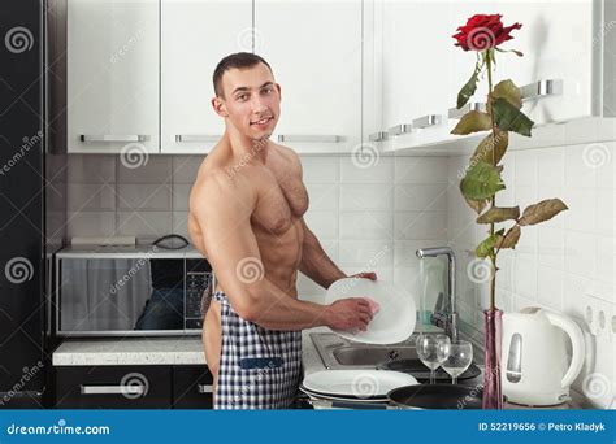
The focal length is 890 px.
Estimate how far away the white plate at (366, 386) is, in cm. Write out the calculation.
Edge pixels: (302, 384), (417, 384)
Real size ≈ 23.1 cm
Apparent size = 417 - 302 = 115 px
Distance = focal length * real size / apparent size = 890 * 23.1 / 115 = 178.8 cm
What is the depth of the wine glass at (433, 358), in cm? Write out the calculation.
Edge pixels: (433, 332), (433, 383)
Real size ≈ 9.4 cm
Apparent size = 383 - 332 = 51 px
Distance = focal length * real size / apparent size = 890 * 9.4 / 51 = 164.0 cm
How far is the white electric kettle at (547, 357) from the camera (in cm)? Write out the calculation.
Edge pixels: (541, 308), (541, 406)
Real size ≈ 16.4 cm
Apparent size = 406 - 308 = 98 px
Distance = focal length * real size / apparent size = 890 * 16.4 / 98 = 148.9 cm
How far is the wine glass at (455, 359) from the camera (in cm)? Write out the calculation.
Edge pixels: (470, 342), (452, 383)
Real size ≈ 8.2 cm
Apparent size = sqrt((470 - 452)^2 + (383 - 342)^2) = 45 px
Distance = focal length * real size / apparent size = 890 * 8.2 / 45 = 162.2 cm
